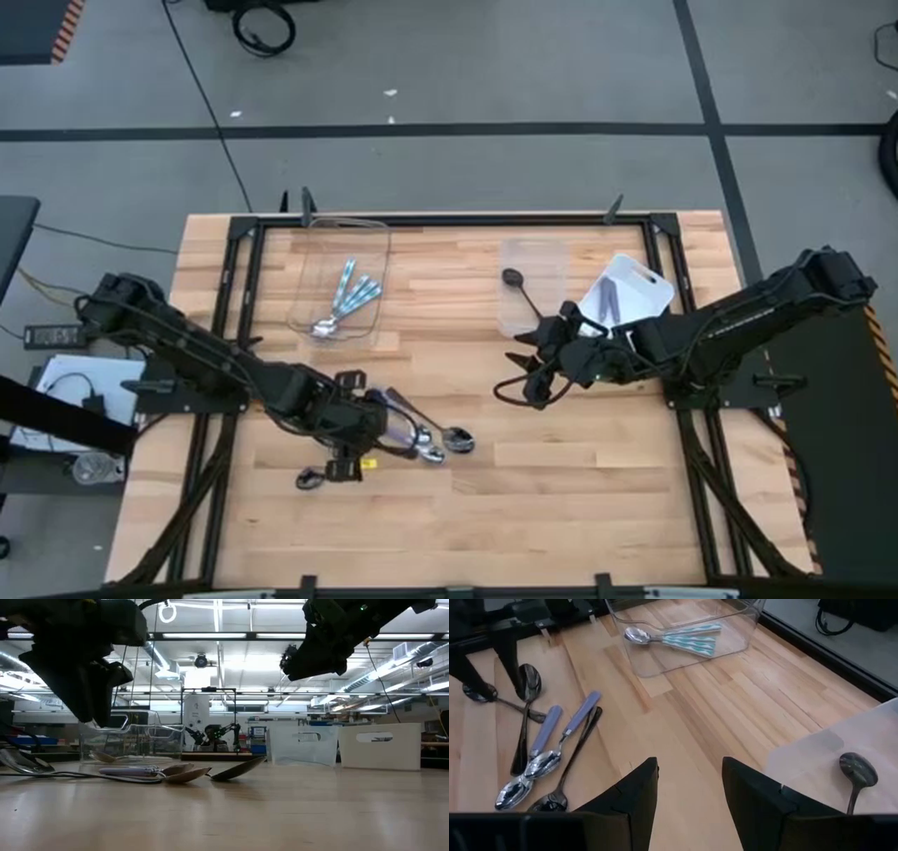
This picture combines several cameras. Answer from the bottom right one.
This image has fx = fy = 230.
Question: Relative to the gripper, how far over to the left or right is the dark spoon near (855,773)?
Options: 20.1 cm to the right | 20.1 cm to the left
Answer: 20.1 cm to the right

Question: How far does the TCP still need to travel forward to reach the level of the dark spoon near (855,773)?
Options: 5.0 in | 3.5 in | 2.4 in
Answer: 5.0 in

